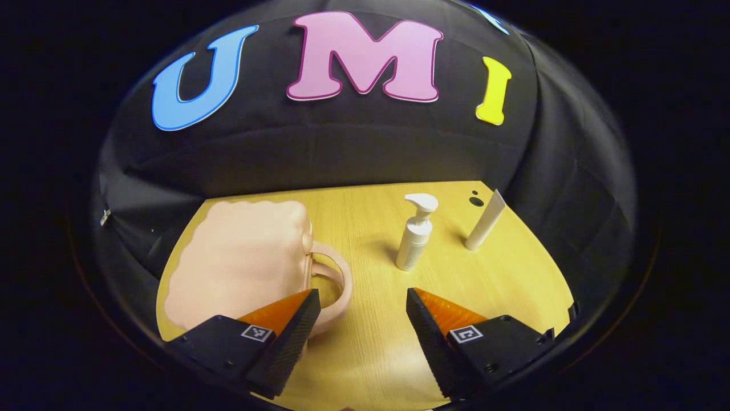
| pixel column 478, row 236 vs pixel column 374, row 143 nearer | pixel column 478, row 236 |
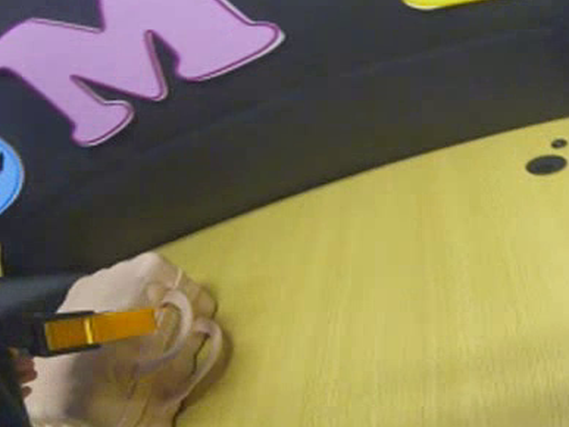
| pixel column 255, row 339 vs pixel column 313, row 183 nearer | pixel column 255, row 339 |
